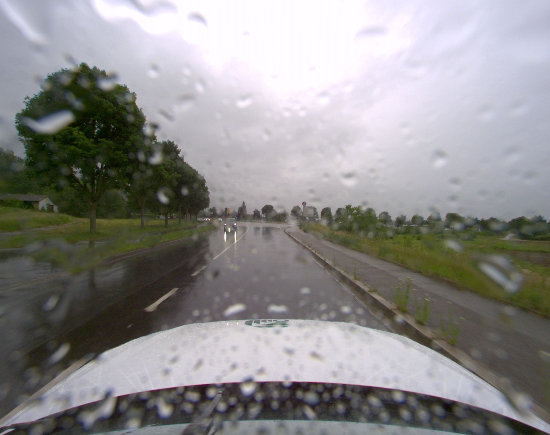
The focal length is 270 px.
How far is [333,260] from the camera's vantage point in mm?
8255

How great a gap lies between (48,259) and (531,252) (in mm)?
75743

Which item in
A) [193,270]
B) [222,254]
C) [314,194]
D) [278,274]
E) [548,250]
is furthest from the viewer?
[548,250]

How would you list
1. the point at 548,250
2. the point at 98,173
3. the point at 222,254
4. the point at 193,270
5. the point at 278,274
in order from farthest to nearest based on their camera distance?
the point at 548,250 → the point at 98,173 → the point at 222,254 → the point at 193,270 → the point at 278,274

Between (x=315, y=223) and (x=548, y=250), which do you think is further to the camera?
(x=548, y=250)

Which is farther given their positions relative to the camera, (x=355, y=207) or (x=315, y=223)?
(x=315, y=223)

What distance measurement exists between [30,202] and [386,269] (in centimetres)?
8672

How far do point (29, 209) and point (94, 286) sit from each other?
223 ft

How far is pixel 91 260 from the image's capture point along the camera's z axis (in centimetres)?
934

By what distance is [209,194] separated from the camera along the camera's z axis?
65323 mm

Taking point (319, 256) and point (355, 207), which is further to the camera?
point (355, 207)

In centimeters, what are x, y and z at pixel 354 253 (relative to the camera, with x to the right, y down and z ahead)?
(312, 140, 1086)

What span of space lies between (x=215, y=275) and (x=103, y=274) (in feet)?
18.1

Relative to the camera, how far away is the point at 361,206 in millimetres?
28080

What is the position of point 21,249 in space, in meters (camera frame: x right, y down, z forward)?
(-11.55, 1.43, 11.93)

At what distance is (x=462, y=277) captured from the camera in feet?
19.7

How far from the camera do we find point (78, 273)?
30.5ft

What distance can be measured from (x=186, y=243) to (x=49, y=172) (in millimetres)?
10455

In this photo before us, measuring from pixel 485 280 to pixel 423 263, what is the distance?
2.18 m

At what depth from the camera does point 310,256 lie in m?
11.1

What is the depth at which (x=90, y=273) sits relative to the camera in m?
9.64

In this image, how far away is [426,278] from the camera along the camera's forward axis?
6347 millimetres

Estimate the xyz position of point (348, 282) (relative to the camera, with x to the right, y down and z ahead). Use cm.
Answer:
(167, 147, 627)
